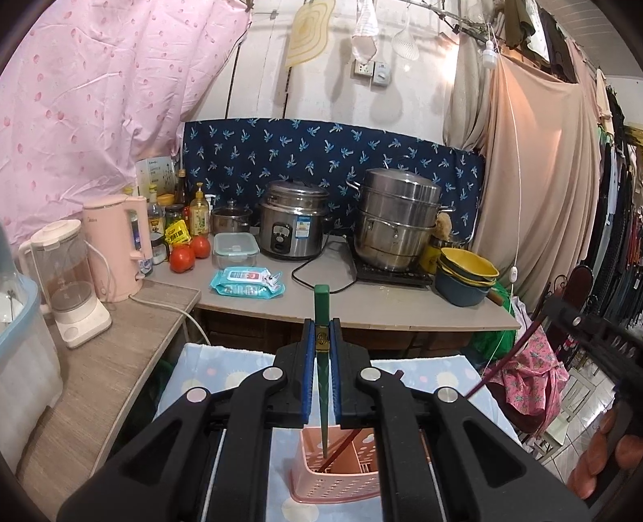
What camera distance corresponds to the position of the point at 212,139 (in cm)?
95.9

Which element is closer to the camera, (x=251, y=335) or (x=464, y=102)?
(x=251, y=335)

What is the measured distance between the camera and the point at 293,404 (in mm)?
66

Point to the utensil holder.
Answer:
[342, 471]

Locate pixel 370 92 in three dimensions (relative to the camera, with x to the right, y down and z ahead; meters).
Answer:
(0.236, -0.806, 0.979)

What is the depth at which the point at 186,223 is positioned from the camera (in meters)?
0.896

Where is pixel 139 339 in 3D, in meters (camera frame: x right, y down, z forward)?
(-0.366, 0.159, 0.383)

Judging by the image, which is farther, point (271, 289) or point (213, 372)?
point (271, 289)

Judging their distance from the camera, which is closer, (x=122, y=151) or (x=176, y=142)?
(x=122, y=151)

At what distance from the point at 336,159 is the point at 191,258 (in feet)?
2.317

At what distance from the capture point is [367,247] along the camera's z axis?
2.733 feet

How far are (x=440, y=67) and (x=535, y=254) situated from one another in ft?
3.644

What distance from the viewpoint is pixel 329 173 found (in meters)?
1.032

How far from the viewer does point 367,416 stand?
0.202 feet

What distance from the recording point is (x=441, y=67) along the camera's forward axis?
2.957ft

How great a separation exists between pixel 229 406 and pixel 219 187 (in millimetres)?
1179

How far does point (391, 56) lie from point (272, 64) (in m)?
0.588

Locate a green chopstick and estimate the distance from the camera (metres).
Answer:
(322, 305), 0.112 metres

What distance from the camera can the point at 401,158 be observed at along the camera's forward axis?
1.004 metres
